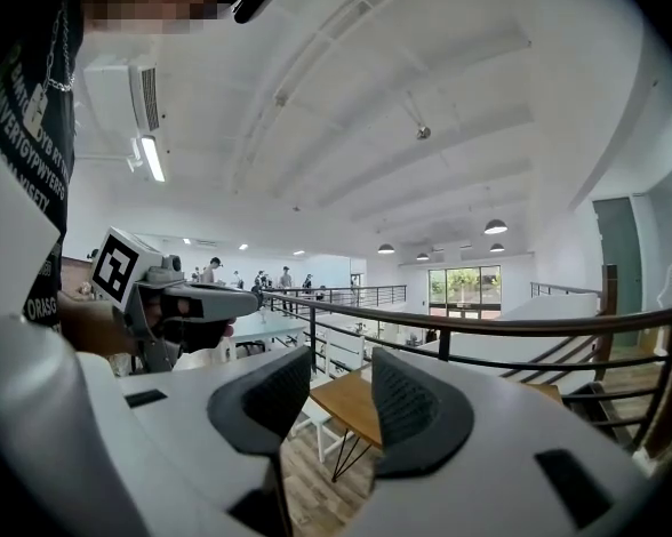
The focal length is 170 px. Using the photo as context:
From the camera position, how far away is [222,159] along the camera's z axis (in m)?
2.81

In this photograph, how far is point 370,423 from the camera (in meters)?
0.50

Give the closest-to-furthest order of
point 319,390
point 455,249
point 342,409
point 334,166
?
point 342,409, point 319,390, point 334,166, point 455,249

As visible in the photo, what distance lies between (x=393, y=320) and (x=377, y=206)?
4.91 m

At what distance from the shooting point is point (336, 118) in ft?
7.42

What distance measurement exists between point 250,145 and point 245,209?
280.7cm

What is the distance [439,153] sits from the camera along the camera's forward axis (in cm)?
281.8

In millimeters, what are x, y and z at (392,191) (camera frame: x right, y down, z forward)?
(1600, -2187, 4494)

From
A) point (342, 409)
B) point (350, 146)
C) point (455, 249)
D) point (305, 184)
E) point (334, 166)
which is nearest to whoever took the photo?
point (342, 409)

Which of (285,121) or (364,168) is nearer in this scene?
(285,121)

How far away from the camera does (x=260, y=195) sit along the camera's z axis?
4778 mm

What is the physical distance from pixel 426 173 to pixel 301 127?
301.3 centimetres

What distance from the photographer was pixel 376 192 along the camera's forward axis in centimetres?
461.3

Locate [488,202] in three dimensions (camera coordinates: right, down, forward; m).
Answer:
(4.747, -2.035, 4.096)

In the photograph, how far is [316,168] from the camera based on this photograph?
11.749 ft

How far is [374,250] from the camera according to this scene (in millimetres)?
6723

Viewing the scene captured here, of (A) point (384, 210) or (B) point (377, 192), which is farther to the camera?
(A) point (384, 210)

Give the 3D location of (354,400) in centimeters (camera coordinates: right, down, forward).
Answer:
(8.0, 57.8, 64.7)

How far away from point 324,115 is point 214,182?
3165 mm

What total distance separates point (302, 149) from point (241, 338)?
134.44 inches

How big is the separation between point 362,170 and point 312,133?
1.59 m

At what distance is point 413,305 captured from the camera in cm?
660.4

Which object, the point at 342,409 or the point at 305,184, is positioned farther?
the point at 305,184
